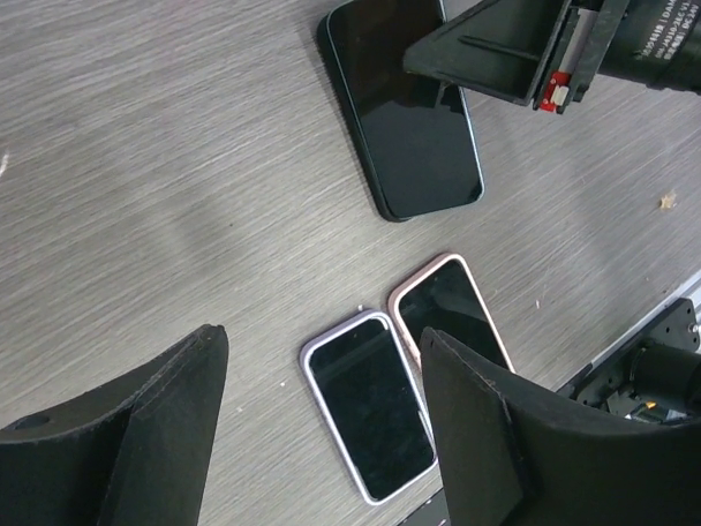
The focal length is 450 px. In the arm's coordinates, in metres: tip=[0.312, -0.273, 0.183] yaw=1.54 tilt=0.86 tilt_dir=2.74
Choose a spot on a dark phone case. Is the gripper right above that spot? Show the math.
Dark phone case: at (325, 45)
Going straight down, the gripper lands at: (225, 284)
Error right in the picture ≈ 0.067 m
Error up in the picture ≈ 0.160 m
Picture right, in the arm's axes = (cos(yaw), sin(yaw)) = (cos(1.54), sin(1.54)) = (0.031, 1.000)
Picture up, in the arm's axes = (-sin(yaw), cos(yaw)) = (-1.000, 0.031)
Move = error right × picture right + error up × picture up = 0.067 × (0.031, 1.000) + 0.160 × (-1.000, 0.031) = (-0.158, 0.072) m
Goal = tip + move = (0.312, -0.273) + (-0.158, 0.072) = (0.154, -0.201) m
Distance to move = √((-0.158)² + 0.072²) = 0.174 m
Lined up (within 0.02 m)? 0.174 ≥ 0.02, so no
